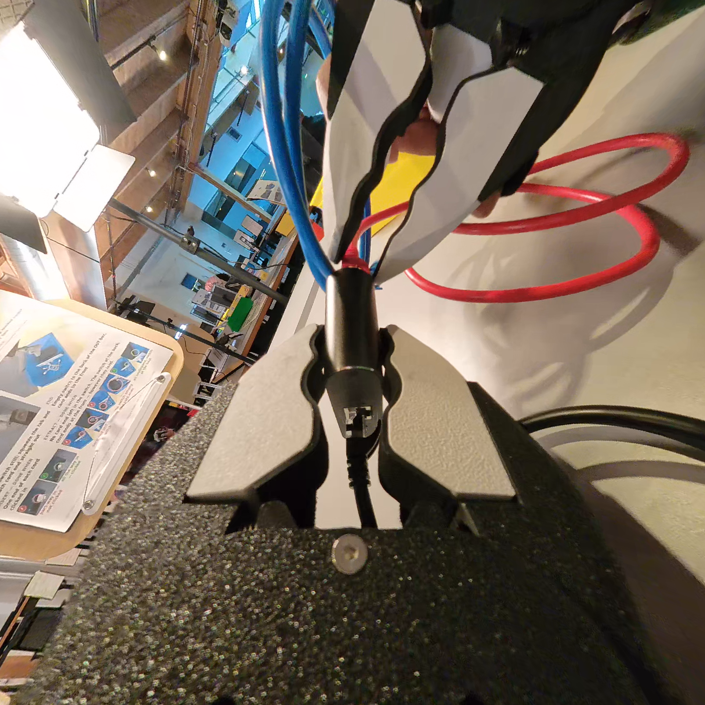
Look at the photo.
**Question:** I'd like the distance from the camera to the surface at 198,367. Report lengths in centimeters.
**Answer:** 205.6 cm

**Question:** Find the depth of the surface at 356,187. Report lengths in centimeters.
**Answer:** 12.4 cm

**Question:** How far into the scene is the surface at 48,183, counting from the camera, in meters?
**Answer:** 0.533 m

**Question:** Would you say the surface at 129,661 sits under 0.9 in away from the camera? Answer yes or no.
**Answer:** No

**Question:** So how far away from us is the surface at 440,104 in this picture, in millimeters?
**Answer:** 132 mm

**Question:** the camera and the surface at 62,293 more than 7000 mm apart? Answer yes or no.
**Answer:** No

